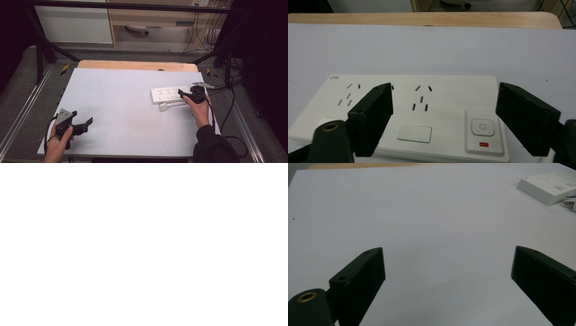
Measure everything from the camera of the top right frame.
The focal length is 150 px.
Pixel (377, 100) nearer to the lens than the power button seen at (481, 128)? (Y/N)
Y.
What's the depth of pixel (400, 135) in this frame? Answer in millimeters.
Roughly 130 millimeters.
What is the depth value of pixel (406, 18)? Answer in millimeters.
I'd say 355 millimeters.
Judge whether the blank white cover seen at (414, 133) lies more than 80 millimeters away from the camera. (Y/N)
Y.
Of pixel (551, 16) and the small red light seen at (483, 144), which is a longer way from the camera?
The more distant is pixel (551, 16).
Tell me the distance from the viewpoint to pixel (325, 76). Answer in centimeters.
Looks like 23 centimeters.
